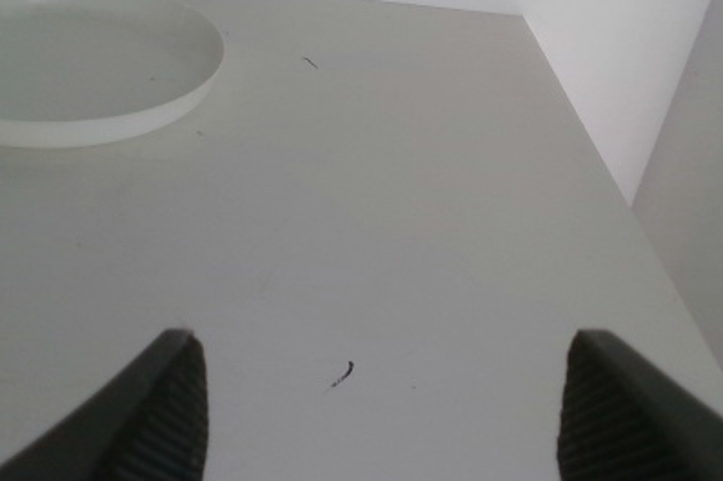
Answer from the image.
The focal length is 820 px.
Relative to my fingers, the white bowl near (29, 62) is on my left.
The picture puts the white bowl at a depth of 0.478 metres.
